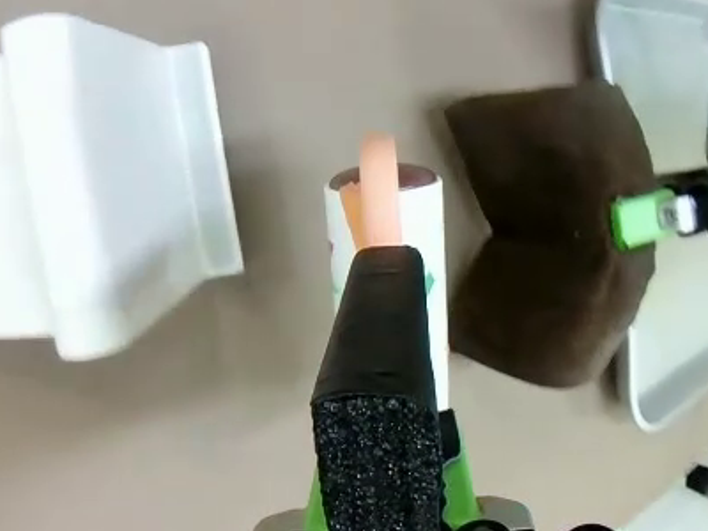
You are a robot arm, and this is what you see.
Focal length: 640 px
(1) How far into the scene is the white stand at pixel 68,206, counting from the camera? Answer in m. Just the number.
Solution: 0.182
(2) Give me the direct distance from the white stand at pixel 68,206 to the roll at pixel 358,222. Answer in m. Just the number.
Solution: 0.093
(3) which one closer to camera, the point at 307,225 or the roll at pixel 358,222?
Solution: roll at pixel 358,222
